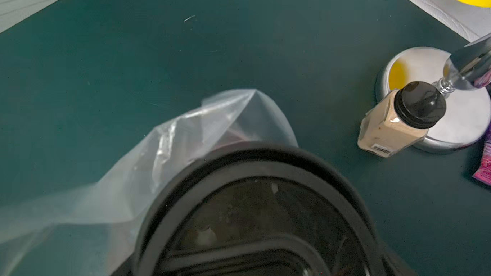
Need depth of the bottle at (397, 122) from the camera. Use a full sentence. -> Along the camera's viewing axis, the bottle at (397, 122) is 9.9 inches out.
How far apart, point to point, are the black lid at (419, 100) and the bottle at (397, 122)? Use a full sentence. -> In the real scene, the black lid at (419, 100) and the bottle at (397, 122) are separated by 1.1 inches, point to point.
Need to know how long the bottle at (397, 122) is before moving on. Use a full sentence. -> Based on the photo, the length of the bottle at (397, 122) is estimated at 4.1 inches.
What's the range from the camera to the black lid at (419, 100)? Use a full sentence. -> By my estimate, the black lid at (419, 100) is 9.2 inches from the camera.
